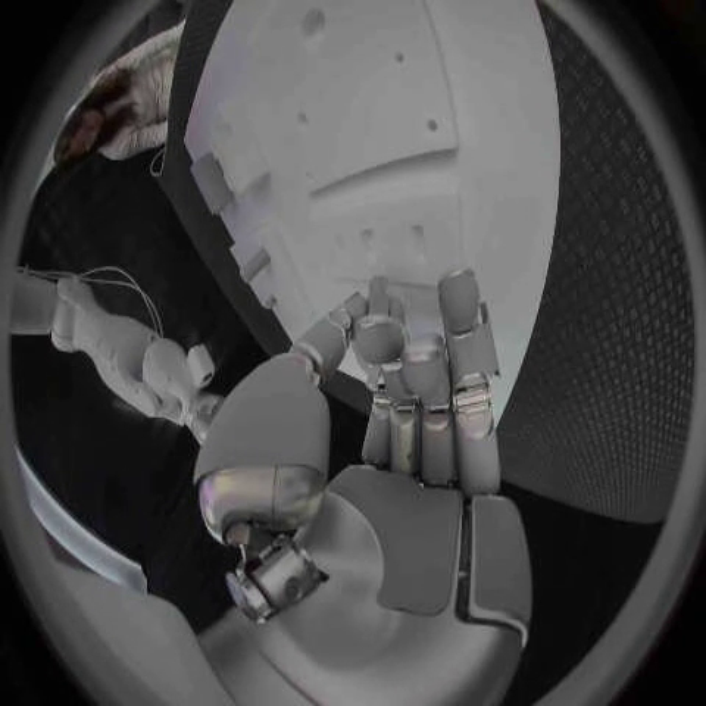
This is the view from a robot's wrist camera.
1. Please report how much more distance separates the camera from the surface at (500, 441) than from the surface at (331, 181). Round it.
8 cm
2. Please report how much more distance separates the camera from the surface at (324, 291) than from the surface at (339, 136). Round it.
12 cm
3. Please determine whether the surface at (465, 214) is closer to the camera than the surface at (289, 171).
yes
